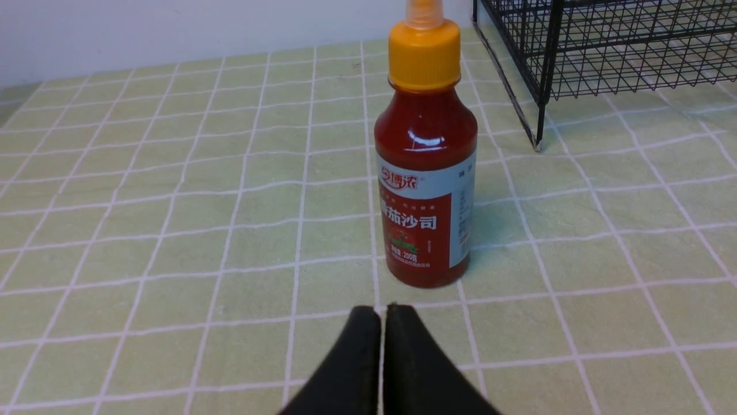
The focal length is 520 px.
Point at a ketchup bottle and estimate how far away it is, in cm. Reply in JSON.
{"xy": [426, 128], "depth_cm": 23.3}
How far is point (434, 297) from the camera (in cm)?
29.0
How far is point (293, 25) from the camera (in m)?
0.54
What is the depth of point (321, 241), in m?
0.33
